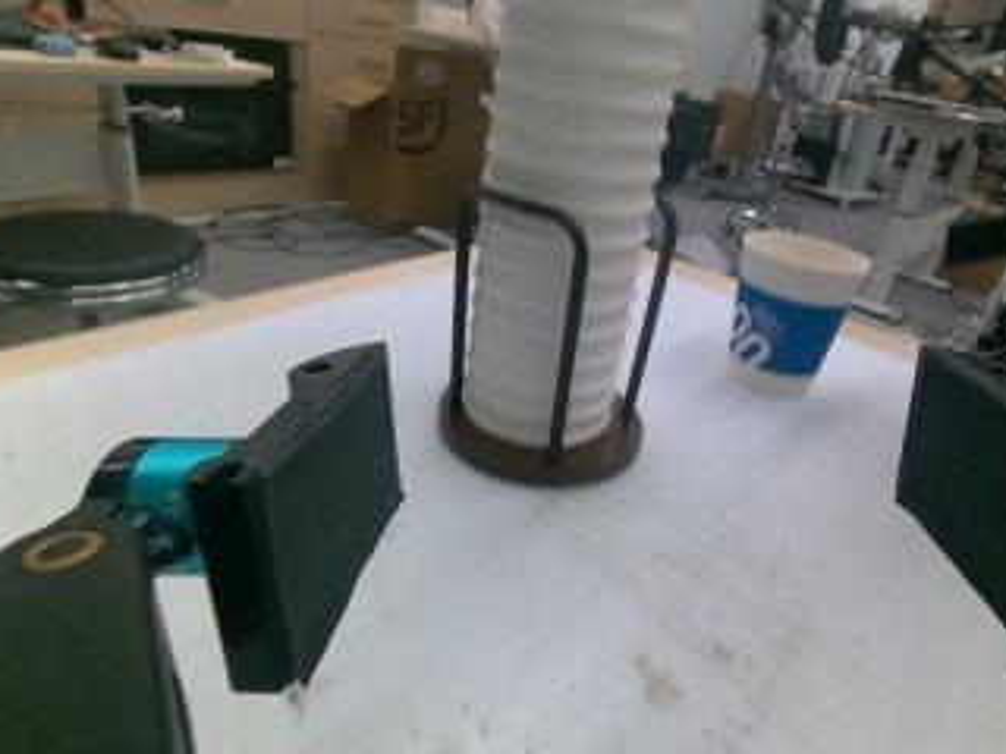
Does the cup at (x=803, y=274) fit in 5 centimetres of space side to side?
no
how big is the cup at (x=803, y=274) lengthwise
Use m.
0.112 metres
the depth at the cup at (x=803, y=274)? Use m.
0.402 metres
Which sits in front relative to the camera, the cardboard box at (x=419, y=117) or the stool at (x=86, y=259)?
the stool
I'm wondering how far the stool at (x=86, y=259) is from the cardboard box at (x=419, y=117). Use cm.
166.2 centimetres
